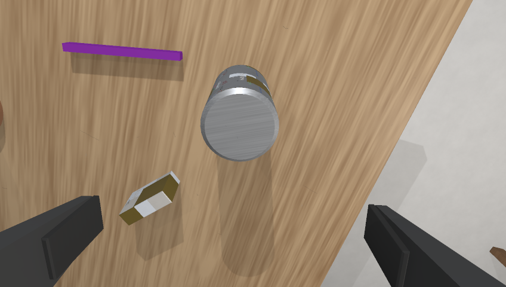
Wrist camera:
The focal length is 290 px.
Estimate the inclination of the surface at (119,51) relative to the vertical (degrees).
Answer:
90
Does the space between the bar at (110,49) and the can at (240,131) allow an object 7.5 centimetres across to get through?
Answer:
no
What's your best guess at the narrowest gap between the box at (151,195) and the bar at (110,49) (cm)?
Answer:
14.6
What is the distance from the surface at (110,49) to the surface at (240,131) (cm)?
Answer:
18.4
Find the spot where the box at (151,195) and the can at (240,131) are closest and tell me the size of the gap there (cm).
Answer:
10.8
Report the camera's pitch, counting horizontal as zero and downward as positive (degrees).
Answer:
66
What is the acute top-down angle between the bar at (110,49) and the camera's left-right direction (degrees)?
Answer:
5
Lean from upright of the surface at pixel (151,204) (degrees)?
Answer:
90
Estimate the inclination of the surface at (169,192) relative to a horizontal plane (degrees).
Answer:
90
